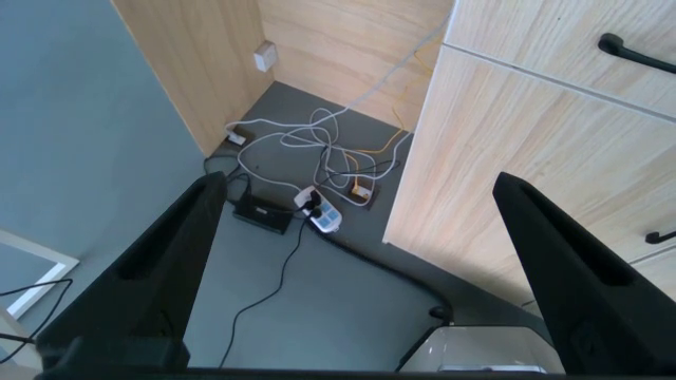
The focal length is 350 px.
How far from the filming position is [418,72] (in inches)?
40.78

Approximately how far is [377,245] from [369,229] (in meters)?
0.057

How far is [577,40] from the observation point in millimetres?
384

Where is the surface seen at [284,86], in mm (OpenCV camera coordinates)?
(-195, -416, 1353)

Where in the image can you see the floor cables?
(330, 150)

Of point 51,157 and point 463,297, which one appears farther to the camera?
point 51,157

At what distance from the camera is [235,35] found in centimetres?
109.8

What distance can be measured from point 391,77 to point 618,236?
73.6cm

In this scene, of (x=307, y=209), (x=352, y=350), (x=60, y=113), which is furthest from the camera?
(x=60, y=113)

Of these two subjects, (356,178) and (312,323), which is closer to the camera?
(312,323)

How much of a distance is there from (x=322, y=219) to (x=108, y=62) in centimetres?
112.8

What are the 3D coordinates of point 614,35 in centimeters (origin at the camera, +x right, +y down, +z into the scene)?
(29.1, -16.5, 36.4)

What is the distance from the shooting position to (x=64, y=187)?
3.885 ft

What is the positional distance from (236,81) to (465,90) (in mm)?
893

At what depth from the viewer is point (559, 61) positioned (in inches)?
16.17

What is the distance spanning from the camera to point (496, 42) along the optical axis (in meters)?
0.427

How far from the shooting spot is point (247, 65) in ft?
3.948

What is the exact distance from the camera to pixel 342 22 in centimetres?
102.7
